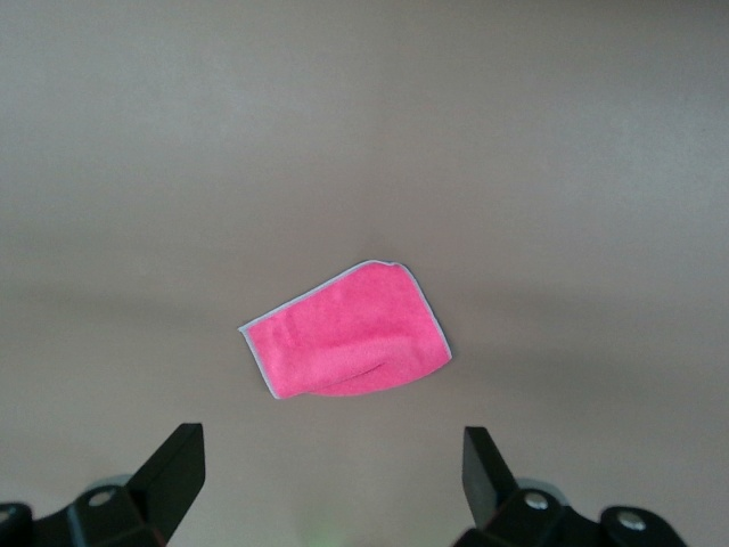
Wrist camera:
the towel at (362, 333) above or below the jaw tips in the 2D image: above
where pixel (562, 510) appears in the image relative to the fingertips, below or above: below
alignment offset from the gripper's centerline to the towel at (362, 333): right by 0.01 m, then down by 0.06 m
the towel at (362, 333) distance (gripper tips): 0.41 m
